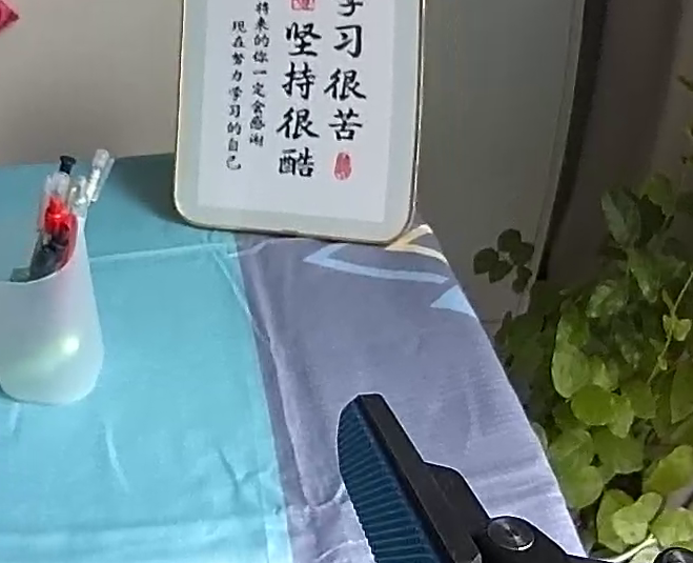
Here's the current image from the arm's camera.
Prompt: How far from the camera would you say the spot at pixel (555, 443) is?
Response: It's about 62 centimetres away.

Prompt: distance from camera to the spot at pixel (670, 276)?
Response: It's roughly 54 centimetres from the lens.

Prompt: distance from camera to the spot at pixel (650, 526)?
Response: Close to 51 centimetres.

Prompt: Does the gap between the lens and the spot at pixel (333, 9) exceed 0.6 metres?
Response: No.

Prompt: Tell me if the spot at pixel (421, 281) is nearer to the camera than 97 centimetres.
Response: Yes.

